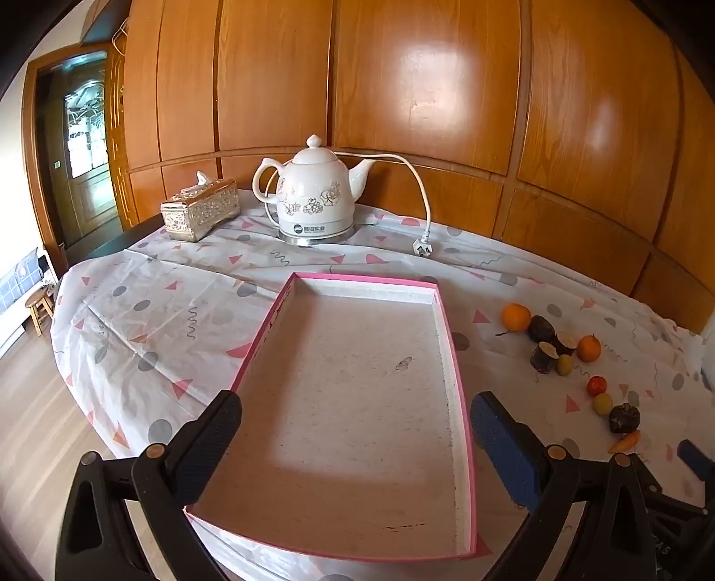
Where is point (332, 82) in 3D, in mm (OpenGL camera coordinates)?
(-48, 489, -434)

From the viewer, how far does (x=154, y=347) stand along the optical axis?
269 millimetres

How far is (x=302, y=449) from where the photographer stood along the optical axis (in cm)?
19.4

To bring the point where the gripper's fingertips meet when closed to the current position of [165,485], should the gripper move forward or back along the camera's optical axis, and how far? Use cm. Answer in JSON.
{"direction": "back", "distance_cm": 8.1}

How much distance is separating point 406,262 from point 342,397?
0.811 ft

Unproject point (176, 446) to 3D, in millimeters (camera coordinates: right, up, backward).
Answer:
(-56, -43, -65)

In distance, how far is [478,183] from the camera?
452 millimetres

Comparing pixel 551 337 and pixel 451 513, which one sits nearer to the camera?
pixel 451 513

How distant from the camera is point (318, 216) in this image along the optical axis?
451 mm

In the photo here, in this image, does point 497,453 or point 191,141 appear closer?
point 497,453

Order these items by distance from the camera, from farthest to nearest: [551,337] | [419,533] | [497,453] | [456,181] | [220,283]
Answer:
[456,181], [220,283], [551,337], [419,533], [497,453]

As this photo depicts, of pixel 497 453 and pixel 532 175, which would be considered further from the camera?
pixel 532 175

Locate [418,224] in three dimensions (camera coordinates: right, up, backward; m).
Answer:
(0.125, 0.173, -0.520)

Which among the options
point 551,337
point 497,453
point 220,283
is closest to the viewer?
point 497,453

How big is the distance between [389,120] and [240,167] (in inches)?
17.33

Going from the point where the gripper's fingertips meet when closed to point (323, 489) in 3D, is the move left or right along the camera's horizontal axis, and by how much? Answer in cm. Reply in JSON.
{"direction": "left", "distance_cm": 2.3}

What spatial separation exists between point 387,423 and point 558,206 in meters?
0.51

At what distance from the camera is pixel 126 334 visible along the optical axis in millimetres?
280

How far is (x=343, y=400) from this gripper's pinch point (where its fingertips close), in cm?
11.2

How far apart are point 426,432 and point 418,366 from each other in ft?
0.24

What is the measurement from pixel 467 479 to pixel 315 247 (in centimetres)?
41.9

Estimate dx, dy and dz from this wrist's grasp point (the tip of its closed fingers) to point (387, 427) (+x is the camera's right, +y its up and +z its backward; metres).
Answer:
(0.027, -0.062, -0.083)

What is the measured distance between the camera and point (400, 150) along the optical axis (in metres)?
0.47

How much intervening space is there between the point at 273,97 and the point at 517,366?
727 millimetres

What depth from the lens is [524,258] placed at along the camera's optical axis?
1.532 feet

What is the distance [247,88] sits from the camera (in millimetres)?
491

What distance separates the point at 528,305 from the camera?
0.37m
